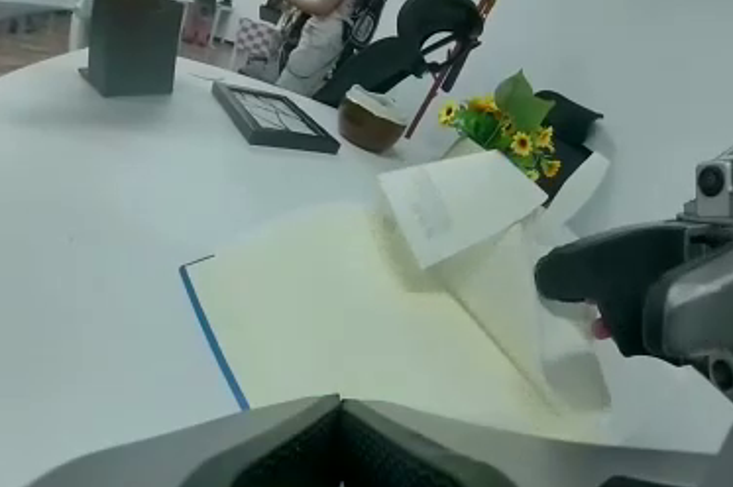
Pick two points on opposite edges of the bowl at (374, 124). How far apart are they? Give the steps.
Physical size: about 9.3 cm
Edges: (341, 106), (402, 137)
Apparent size = sqrt((402 - 341)^2 + (137 - 106)^2) = 68 px
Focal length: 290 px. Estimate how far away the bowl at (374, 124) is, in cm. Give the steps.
Distance from the camera = focal length * physical size / apparent size = 290 * 9.3 / 68 = 39.7 cm
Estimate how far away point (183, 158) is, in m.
0.20
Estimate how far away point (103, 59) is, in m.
0.21
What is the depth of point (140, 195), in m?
0.16
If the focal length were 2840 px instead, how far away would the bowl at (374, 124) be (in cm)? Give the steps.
Distance from the camera = focal length * physical size / apparent size = 2840 * 9.3 / 68 = 388.4 cm
